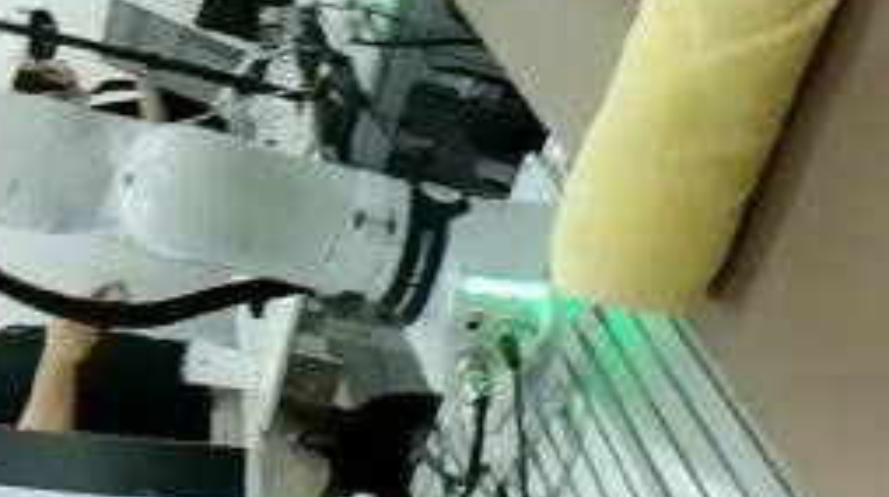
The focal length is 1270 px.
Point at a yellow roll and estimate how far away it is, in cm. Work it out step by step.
Pixel: (715, 54)
Endpoints: (629, 39), (791, 104)
Size in pixels = √((791 - 629)² + (104 - 39)²) = 175 px
Real size ≈ 7.6 cm
Distance = focal length · real size / size in pixels = 1270 · 7.6 / 175 = 55.2 cm
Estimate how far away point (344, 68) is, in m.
2.298
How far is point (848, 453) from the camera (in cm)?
46.7
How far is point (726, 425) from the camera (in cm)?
82.3
